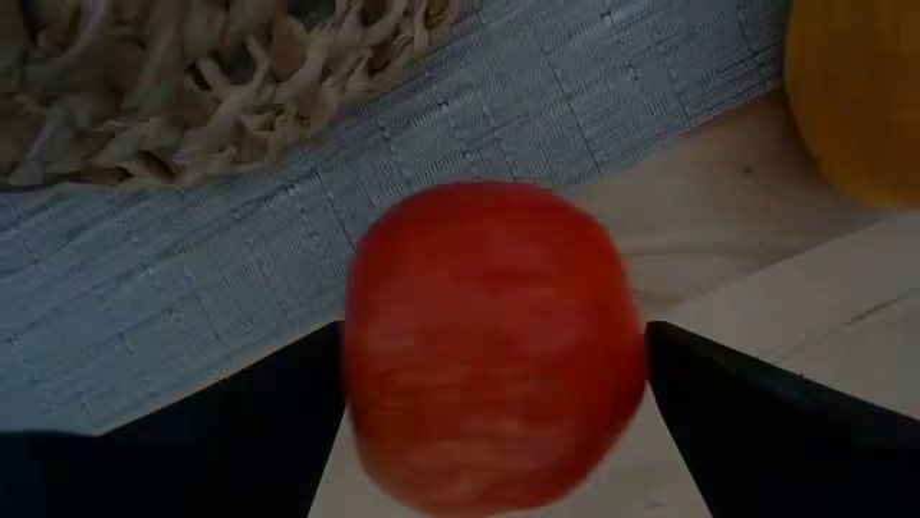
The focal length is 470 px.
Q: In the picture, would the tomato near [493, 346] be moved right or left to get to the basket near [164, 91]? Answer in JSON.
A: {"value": "left"}
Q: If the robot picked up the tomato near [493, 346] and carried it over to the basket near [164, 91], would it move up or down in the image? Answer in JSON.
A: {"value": "up"}
